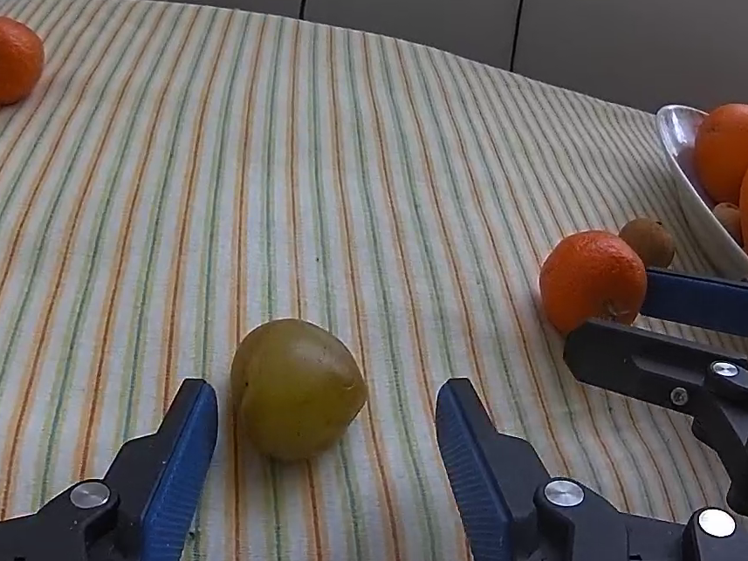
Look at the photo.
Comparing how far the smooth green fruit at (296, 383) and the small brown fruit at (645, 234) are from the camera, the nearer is the smooth green fruit.
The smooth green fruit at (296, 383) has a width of 31 mm.
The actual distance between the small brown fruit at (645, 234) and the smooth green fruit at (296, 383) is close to 159 mm.
